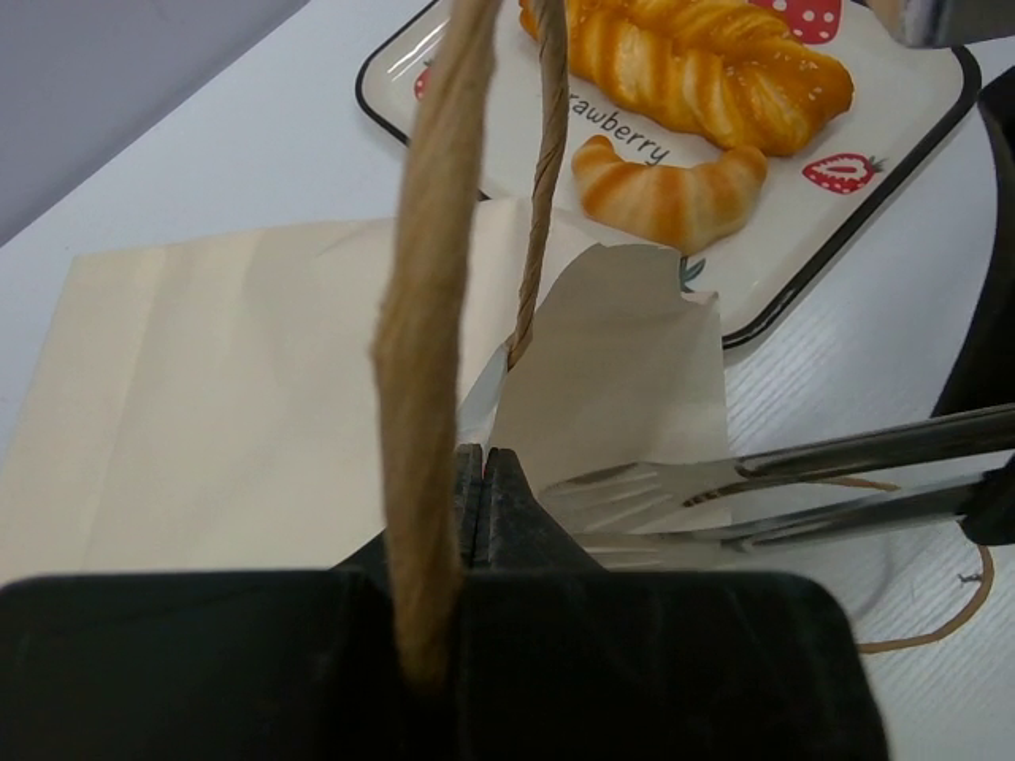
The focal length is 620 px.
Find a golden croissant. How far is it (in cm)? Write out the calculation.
Pixel: (717, 70)
Endpoints: (581, 77), (849, 77)
Size in the image = 849 - 581 = 268 px
Real size: about 16.6 cm
Distance from the camera = focal length * real size / size in the image = 620 * 16.6 / 268 = 38.4 cm
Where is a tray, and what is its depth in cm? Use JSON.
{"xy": [914, 94], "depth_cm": 37.9}
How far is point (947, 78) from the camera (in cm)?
37.8
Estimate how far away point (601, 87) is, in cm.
41.8
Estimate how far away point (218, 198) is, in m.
0.47
